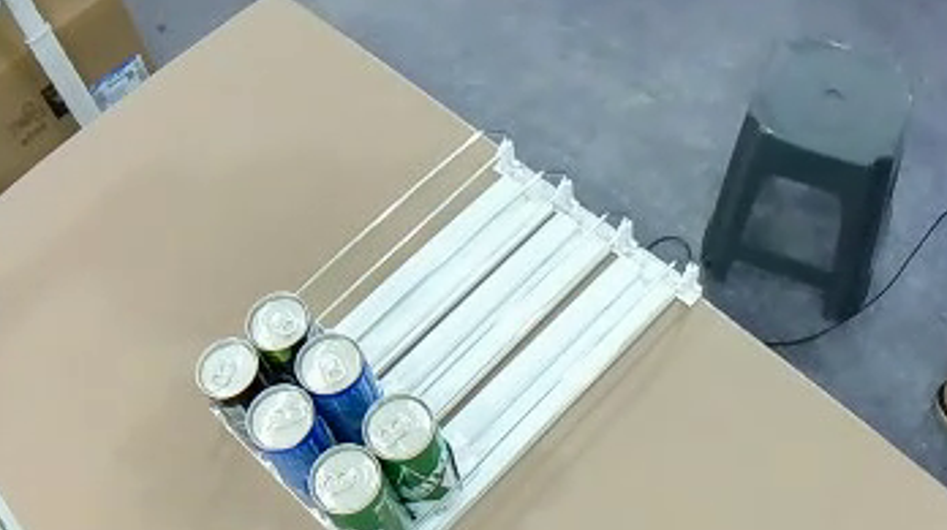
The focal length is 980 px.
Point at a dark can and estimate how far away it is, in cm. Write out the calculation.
Pixel: (289, 433)
Edge pixels: (269, 460), (320, 416)
Span in the image = sqrt((320 - 269)**2 + (460 - 416)**2) = 67 px
True span ~ 5.0 cm
Depth = focal length * true span / span in the image = 980 * 5.0 / 67 = 73.1 cm
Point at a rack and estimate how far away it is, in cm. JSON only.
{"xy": [532, 292], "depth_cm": 88.3}
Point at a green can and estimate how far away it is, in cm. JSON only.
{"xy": [404, 436], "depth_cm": 67.5}
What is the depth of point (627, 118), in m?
2.127
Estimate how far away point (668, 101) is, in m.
2.142
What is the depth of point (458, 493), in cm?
78.5
